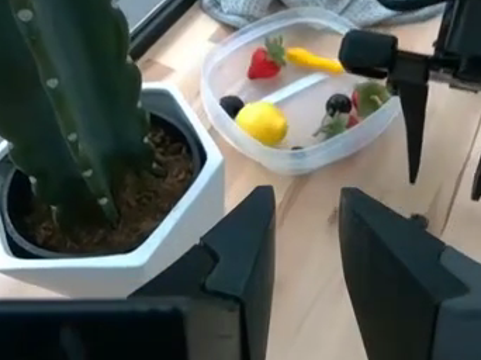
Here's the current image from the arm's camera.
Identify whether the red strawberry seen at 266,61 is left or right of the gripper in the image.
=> left
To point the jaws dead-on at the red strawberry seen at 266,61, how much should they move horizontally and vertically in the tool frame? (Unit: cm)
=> 1.1 centimetres to the left, 4.8 centimetres down
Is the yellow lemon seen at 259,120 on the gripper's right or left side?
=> left
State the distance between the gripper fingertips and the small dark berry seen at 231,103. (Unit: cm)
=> roughly 35.3 centimetres
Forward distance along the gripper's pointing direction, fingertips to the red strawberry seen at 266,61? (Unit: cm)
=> roughly 39.9 centimetres
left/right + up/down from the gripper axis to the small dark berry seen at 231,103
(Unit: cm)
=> 4.6 centimetres to the left, 7.8 centimetres down
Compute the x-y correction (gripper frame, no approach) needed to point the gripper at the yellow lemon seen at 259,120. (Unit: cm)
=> 1.7 centimetres to the left, 8.4 centimetres down
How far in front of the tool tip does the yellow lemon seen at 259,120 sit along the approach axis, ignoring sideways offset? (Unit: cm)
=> roughly 30.5 centimetres
